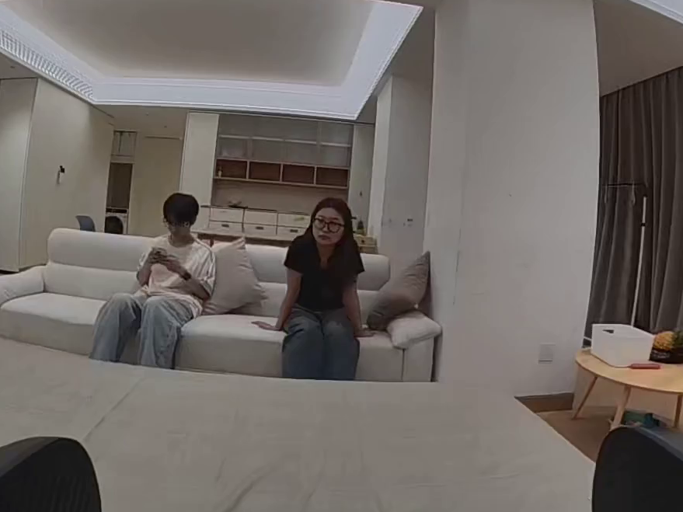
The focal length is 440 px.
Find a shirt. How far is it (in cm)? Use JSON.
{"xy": [322, 283], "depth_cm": 224.3}
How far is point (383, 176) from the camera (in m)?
4.148
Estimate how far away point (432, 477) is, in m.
0.750
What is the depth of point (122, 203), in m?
6.534
